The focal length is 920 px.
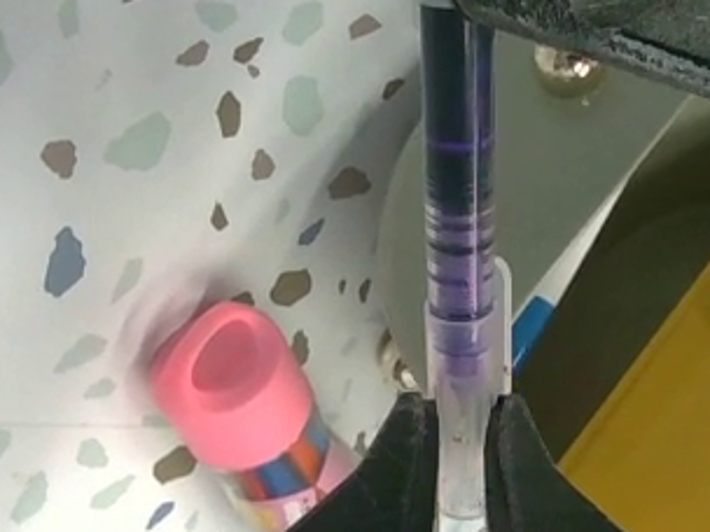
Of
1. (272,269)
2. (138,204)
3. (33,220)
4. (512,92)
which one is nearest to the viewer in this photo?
(33,220)

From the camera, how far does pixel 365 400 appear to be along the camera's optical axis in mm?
388

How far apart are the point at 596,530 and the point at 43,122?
7.34 inches

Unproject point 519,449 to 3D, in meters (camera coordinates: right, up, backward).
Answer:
(0.020, -0.022, -0.108)

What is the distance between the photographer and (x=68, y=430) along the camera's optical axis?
0.917 feet

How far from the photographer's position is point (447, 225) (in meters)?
0.129

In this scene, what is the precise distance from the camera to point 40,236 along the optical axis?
0.244 meters

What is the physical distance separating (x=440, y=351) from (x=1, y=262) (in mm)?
142

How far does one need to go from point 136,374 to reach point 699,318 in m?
0.192

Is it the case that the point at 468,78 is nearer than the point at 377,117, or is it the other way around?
the point at 468,78

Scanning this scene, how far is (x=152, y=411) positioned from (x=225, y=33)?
0.122m

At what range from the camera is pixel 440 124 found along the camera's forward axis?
123 millimetres

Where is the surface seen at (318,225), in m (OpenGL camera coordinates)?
(-0.011, 0.014, -0.318)

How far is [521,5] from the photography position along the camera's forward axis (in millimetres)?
110

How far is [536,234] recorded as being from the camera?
25.3 cm

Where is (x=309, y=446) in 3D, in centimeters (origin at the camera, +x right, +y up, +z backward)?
(-1.4, -5.8, -29.9)

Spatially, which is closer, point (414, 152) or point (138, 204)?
point (138, 204)

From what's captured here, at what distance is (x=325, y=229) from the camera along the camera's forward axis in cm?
32.2

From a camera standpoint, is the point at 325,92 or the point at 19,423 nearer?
the point at 19,423

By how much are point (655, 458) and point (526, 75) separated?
133 millimetres

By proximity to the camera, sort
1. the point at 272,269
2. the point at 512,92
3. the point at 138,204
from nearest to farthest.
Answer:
1. the point at 138,204
2. the point at 512,92
3. the point at 272,269

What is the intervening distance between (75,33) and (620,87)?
0.493ft

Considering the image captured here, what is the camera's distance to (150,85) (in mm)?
248
